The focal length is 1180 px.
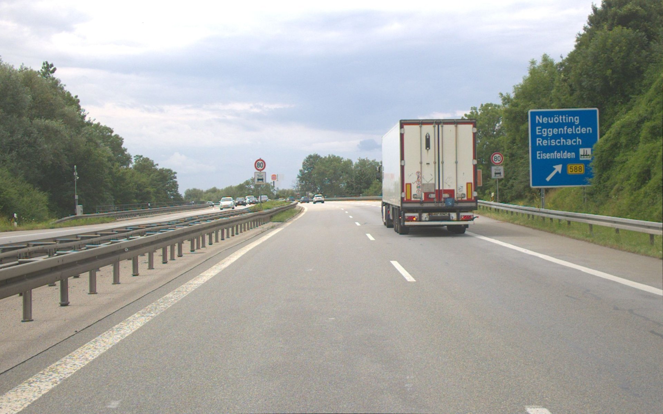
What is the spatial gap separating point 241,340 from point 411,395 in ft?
12.0

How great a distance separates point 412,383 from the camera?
31.2 ft

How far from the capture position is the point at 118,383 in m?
9.46

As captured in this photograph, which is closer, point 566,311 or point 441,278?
point 566,311

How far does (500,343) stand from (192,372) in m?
3.44

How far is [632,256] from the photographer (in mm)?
27833

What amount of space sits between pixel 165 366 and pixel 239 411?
2.30 meters

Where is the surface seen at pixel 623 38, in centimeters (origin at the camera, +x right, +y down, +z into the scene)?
(1497, -831, 6031)

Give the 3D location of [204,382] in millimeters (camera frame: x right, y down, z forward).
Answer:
(-1000, 1436, 9511)

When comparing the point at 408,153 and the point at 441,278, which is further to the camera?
the point at 408,153

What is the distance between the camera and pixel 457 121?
38.6 meters

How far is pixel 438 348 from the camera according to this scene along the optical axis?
11.7 meters

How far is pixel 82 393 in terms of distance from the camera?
8876 millimetres

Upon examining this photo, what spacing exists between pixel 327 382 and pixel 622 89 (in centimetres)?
5356

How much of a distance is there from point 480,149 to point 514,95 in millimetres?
40862

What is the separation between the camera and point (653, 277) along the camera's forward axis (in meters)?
21.4

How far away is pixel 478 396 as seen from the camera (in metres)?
8.98

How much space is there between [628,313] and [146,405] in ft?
27.6

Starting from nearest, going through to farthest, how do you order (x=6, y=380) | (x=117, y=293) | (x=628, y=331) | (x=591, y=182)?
(x=6, y=380) < (x=628, y=331) < (x=117, y=293) < (x=591, y=182)

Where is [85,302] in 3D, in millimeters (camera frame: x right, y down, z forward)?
(-3455, 1410, 16795)

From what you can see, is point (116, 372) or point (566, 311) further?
point (566, 311)

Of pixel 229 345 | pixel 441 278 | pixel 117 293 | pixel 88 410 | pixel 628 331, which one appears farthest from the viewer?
pixel 441 278

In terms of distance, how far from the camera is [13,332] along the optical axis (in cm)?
1327
